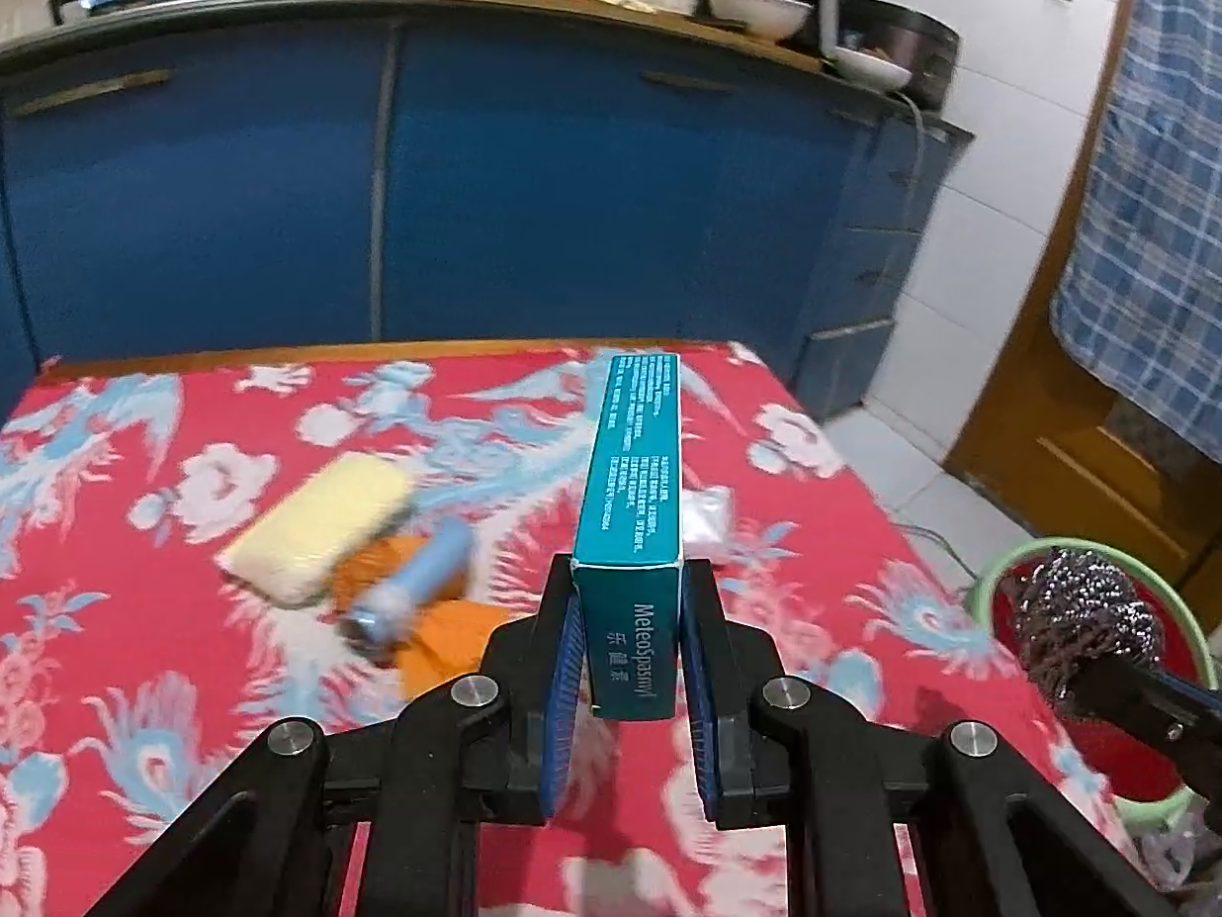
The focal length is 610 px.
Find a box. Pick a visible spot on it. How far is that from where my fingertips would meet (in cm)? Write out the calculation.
Where the fingertips would meet: at (636, 575), depth ≈ 13.1 cm
Box: at (626, 544), depth ≈ 9.7 cm
Forward = object depth - fingertip depth = 9.7 - 13.1 = -3.4 cm
Right of the fingertips ≈ -0.2 cm
Down from the fingertips ≈ -1.4 cm
Total distance = √(forward² + right² + down²) = √((-3.4)² + (-0.2)² + (-1.4)²) = 3.7 cm
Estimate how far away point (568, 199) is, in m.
0.678
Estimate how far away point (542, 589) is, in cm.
25.4
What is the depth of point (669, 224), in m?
0.798
